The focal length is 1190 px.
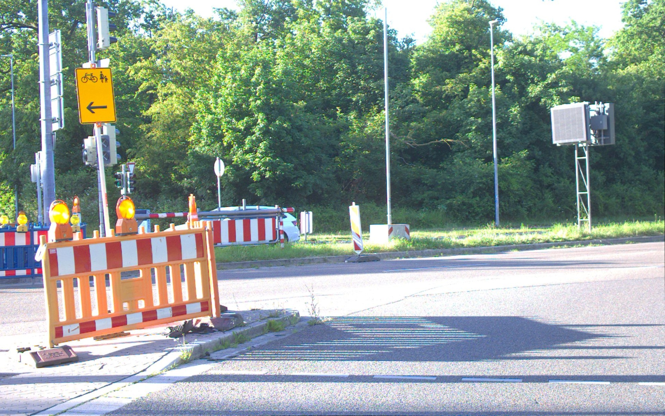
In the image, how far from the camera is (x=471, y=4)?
222ft

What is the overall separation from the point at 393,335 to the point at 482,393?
11.7 ft

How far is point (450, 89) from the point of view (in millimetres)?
65904

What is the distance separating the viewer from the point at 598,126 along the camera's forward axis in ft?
109

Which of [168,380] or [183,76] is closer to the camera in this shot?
[168,380]

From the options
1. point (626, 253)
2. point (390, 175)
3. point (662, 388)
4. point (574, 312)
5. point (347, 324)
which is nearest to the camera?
point (662, 388)

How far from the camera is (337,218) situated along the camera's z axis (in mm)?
56192

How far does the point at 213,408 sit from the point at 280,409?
470 millimetres

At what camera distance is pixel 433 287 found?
61.2 ft

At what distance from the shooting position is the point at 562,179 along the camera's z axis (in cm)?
6393

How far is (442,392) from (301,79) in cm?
4816

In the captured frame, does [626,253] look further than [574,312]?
Yes

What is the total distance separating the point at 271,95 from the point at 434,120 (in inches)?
471

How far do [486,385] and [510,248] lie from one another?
70.1 feet

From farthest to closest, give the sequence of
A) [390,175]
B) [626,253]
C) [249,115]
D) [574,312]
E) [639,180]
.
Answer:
[639,180] → [390,175] → [249,115] → [626,253] → [574,312]

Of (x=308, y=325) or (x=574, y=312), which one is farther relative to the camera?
(x=574, y=312)

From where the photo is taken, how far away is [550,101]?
66925 mm

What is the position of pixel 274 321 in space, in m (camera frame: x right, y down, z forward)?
(-0.61, 1.27, 12.90)

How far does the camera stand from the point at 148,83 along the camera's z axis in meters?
75.6

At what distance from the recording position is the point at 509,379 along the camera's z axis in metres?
9.70

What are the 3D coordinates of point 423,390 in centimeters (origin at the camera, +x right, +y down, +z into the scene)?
(72, 143, 917)

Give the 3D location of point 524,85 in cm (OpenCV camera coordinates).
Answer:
(1081, -653, 6612)

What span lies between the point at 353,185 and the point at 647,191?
17.5 m
